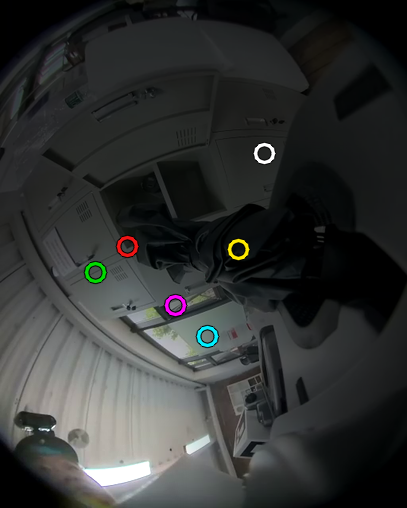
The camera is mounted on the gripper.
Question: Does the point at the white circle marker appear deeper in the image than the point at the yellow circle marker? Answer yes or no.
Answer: Yes.

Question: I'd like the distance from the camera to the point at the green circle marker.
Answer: Looks like 42.5 centimetres.

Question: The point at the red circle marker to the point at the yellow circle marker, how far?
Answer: The distance is about 47.5 centimetres.

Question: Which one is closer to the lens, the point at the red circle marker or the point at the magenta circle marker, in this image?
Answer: That would be the point at the red circle marker.

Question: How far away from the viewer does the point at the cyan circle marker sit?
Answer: Close to 198.0 centimetres.

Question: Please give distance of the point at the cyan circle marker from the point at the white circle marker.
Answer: I get 254.1 centimetres.

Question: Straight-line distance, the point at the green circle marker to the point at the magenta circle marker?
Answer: Looks like 129.0 centimetres.

